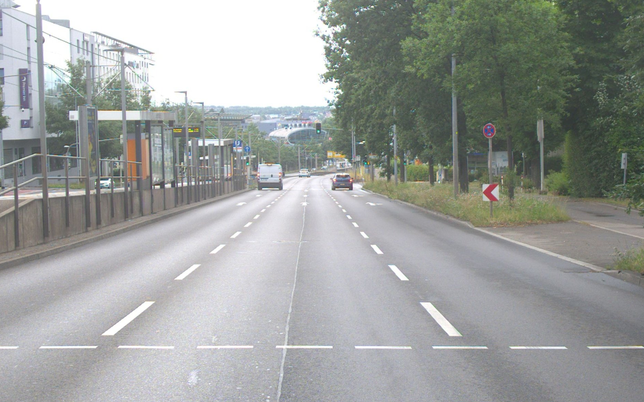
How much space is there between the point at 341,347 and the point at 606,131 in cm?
3967

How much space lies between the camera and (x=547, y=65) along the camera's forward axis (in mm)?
35471

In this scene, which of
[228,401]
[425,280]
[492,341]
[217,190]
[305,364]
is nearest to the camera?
[228,401]

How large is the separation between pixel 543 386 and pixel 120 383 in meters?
3.15

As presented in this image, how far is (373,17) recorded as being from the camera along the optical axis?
44.0 metres

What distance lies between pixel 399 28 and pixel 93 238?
23.3 metres

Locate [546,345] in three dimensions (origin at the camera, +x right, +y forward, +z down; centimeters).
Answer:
(211, 1106, 135)

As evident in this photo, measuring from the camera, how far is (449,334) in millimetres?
11662

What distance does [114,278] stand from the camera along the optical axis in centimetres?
1734

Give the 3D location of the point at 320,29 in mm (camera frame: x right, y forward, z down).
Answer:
(-48, 47717, -6936)

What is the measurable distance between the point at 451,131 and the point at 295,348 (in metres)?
36.8

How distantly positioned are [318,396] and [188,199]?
4110 cm

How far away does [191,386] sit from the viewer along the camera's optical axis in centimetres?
855

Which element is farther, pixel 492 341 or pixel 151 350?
pixel 492 341

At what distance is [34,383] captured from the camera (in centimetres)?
880

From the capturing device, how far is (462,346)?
35.8 ft

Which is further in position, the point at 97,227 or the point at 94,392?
the point at 97,227

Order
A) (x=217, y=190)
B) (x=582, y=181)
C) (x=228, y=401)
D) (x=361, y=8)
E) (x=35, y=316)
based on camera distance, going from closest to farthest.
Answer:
(x=228, y=401), (x=35, y=316), (x=361, y=8), (x=582, y=181), (x=217, y=190)

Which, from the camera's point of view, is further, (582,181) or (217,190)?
(217,190)

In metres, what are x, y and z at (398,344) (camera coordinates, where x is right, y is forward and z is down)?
(0.71, 10.98, 1.33)

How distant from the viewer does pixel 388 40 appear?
4670 centimetres

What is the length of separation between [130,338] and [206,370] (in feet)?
6.63

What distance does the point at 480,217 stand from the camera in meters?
35.6
